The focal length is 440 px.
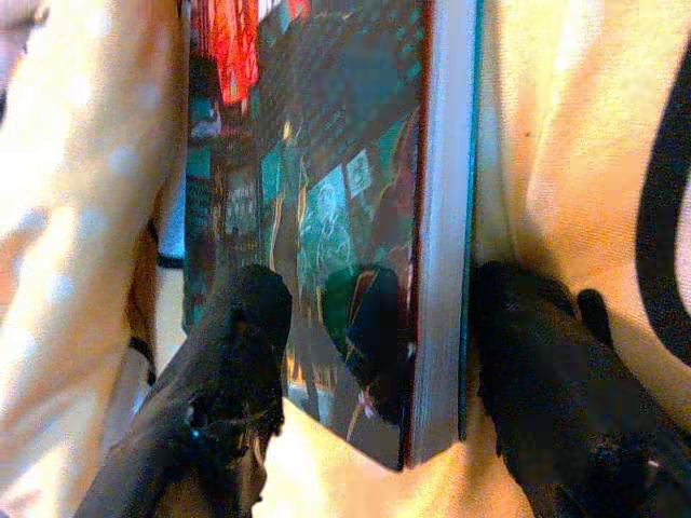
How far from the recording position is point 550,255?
3.42 inches

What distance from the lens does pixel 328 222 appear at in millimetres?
113

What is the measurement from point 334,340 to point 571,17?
0.084 meters

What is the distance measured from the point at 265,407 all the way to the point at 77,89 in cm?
16.8

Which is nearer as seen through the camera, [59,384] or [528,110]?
[528,110]

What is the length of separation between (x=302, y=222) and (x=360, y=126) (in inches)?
1.50

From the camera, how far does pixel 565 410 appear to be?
6.2 cm

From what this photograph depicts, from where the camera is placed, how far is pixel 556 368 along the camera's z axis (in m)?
0.066

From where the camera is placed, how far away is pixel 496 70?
8.4cm

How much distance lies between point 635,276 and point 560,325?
0.052 feet

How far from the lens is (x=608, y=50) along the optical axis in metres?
0.069

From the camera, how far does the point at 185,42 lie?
19.8 cm

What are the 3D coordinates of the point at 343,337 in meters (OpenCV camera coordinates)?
(0.000, 0.020, 0.109)

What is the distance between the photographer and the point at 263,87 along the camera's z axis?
0.489 feet

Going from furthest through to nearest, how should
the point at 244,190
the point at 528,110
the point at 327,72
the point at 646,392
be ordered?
the point at 244,190
the point at 327,72
the point at 528,110
the point at 646,392

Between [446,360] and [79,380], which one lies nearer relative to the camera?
[446,360]

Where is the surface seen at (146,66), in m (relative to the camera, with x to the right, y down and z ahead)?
(-0.083, -0.080, 0.185)

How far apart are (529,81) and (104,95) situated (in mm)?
166

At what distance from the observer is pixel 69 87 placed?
0.176 m

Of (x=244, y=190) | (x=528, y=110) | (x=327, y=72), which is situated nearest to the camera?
(x=528, y=110)

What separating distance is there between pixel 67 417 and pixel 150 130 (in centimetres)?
14.4

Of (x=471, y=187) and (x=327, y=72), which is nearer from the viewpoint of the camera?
(x=471, y=187)

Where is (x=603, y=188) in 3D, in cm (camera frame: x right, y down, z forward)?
(4.5, -1.2, 7.7)
